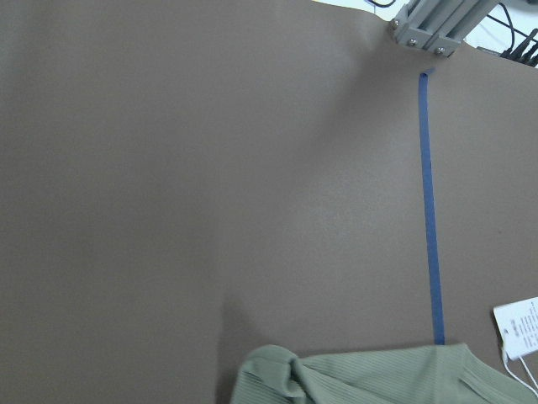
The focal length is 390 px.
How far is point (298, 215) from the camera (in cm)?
31.2
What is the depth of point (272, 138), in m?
0.330
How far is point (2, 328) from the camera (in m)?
0.237
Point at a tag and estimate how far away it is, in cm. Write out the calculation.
Position in the image: (516, 317)
Opposite edges: (515, 303), (527, 353)
Size in the image = √((527 - 515)² + (353 - 303)²) = 51 px
True size ≈ 4.1 cm
Distance = focal length × true size / size in the image = 390 × 4.1 / 51 = 31.4 cm
